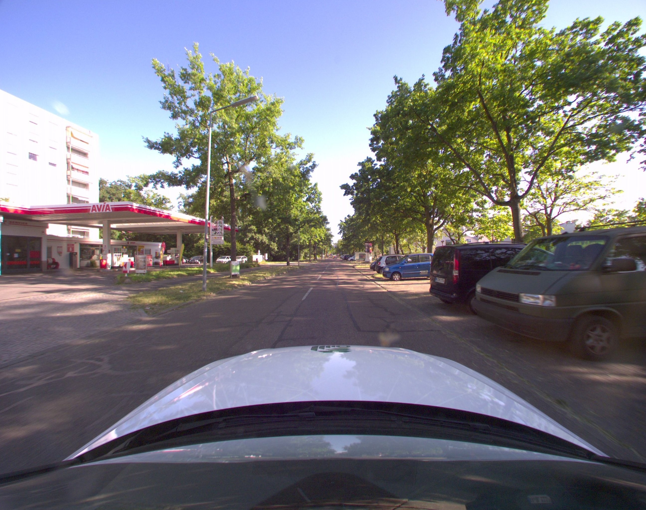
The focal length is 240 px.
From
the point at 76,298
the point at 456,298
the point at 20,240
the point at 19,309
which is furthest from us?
the point at 20,240

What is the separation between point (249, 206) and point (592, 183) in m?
27.2

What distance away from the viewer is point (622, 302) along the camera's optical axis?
348 cm

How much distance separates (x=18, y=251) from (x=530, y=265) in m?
33.4

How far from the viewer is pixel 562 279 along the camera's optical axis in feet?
11.7

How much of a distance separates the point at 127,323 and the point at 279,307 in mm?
3949

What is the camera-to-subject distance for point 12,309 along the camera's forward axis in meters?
7.70

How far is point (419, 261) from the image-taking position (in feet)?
46.2

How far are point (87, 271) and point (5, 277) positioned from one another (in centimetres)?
663

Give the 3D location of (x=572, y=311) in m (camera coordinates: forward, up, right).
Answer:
(3.77, -0.90, 3.82)

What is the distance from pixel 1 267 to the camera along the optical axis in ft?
58.1

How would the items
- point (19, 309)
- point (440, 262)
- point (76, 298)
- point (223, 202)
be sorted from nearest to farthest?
point (440, 262), point (19, 309), point (76, 298), point (223, 202)

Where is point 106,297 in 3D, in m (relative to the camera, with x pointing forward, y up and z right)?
(10.02, -1.79, -9.15)

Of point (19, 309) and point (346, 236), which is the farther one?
point (346, 236)

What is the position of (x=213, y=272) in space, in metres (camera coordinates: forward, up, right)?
(23.10, -1.79, -10.92)

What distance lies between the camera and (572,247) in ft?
15.9

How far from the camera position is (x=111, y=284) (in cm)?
1387

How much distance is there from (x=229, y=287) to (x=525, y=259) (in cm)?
1197

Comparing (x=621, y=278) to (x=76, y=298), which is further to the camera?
(x=76, y=298)

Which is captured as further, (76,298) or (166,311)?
(76,298)

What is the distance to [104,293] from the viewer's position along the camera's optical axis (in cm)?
1078

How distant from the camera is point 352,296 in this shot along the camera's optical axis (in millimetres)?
8847

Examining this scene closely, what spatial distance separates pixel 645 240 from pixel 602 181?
2108 cm
